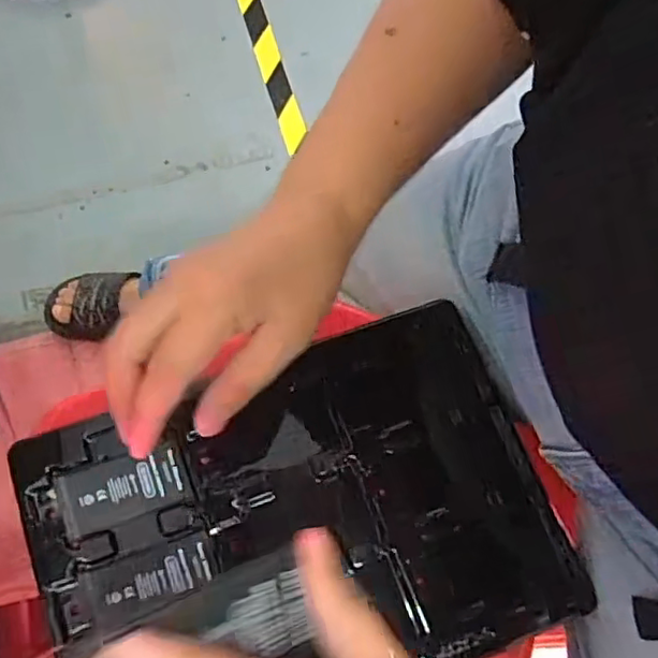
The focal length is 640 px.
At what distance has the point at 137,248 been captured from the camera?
3.502 feet

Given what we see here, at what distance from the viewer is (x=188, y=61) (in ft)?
4.003

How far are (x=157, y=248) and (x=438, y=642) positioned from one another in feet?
2.729

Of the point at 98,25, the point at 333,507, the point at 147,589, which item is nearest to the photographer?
the point at 147,589

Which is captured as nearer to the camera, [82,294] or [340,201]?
[340,201]

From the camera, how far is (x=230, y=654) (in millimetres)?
201

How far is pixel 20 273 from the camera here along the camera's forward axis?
0.996m

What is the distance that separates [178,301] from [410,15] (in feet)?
0.580

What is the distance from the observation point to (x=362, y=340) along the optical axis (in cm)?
47.5

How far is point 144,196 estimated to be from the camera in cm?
105.5

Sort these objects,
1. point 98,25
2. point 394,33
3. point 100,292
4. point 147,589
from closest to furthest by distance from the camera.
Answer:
point 394,33 → point 147,589 → point 100,292 → point 98,25

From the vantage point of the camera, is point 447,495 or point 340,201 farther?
point 447,495

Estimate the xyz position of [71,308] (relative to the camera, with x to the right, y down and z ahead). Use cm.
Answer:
(-38.1, -3.0, 91.3)

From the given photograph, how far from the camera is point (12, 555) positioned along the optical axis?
78.2cm

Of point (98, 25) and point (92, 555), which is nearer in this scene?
point (92, 555)

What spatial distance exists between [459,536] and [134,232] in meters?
0.808

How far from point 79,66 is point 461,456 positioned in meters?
1.090

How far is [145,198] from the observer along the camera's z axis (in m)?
1.055

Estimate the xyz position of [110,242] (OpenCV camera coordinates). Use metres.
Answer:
(-0.369, -0.146, 1.049)

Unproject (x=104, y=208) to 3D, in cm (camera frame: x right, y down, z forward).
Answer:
(-37.4, -20.0, 103.5)

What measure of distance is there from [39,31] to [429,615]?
1.204 metres

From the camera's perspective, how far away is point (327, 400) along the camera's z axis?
0.457 meters

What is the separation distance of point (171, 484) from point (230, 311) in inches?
7.85
